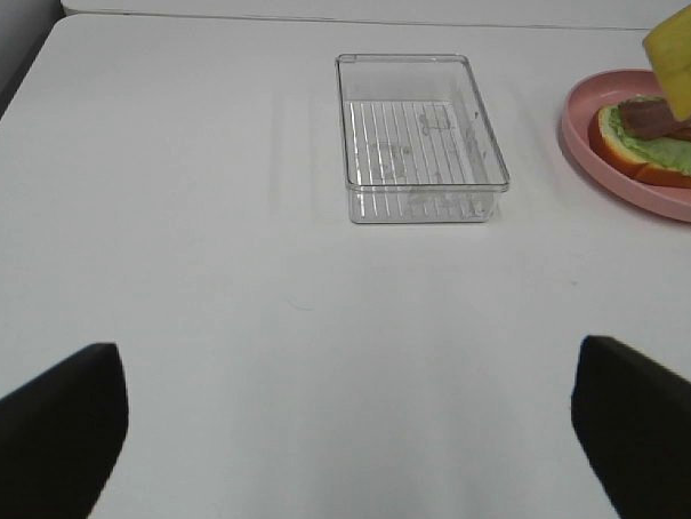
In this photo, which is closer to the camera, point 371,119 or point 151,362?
point 151,362

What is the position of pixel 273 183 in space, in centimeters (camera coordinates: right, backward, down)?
(-6.4, -49.6, -6.7)

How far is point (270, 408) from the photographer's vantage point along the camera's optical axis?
0.368 m

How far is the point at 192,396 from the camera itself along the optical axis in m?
0.371

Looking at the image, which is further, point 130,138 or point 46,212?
point 130,138

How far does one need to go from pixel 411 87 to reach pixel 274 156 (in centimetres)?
16.7

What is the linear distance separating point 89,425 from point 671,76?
0.466m

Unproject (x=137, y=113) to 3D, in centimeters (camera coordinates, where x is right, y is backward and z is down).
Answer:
(-20.1, -54.3, -14.1)

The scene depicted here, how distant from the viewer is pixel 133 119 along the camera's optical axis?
1.766 feet

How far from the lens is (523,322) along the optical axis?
1.373 feet

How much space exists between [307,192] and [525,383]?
23.4cm

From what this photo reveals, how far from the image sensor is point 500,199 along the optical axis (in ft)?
1.638

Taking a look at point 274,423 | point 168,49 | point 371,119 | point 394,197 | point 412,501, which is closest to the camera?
point 412,501

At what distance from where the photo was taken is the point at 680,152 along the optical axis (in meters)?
0.499

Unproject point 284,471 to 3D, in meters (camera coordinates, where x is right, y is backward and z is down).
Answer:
(-0.036, -0.344, 0.126)

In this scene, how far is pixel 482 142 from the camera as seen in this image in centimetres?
49.7

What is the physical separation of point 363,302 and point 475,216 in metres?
0.130

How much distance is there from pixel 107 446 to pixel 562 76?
0.634 meters

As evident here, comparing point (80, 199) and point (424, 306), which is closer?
point (424, 306)

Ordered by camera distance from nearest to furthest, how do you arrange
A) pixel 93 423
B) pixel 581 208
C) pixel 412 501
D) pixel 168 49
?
1. pixel 93 423
2. pixel 412 501
3. pixel 581 208
4. pixel 168 49

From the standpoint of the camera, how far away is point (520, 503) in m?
0.340

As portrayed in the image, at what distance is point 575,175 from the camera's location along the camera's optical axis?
1.716 feet

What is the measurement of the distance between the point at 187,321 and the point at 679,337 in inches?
14.01
